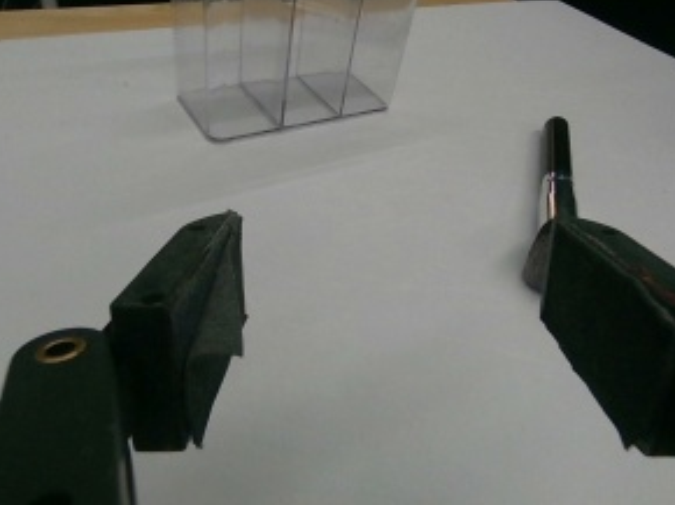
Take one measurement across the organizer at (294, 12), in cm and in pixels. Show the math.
Real span ≈ 13.2 cm
Edge pixels: (175, 43), (406, 43)
Span in pixels = 406 - 175 = 231 px
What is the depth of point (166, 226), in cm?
22.4
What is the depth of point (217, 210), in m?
0.238
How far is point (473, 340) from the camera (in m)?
0.207
